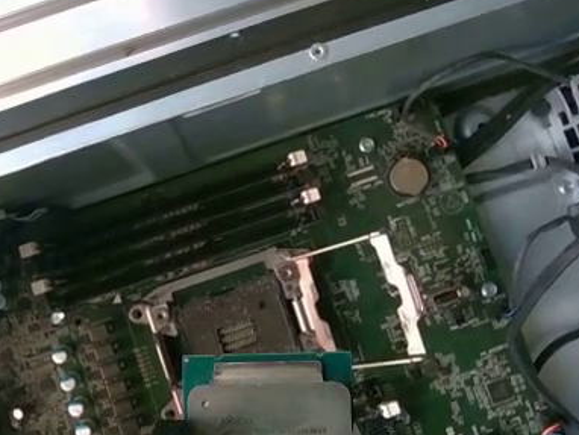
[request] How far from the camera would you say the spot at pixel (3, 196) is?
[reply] ~25.6 cm
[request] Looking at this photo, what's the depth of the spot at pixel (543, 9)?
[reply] ~25.5 cm
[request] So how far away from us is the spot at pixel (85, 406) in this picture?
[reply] ~30.5 cm
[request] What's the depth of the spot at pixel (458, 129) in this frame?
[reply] ~35.2 cm
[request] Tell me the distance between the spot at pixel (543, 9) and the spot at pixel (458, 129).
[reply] ~10.3 cm
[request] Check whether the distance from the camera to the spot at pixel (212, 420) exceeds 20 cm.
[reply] Nope
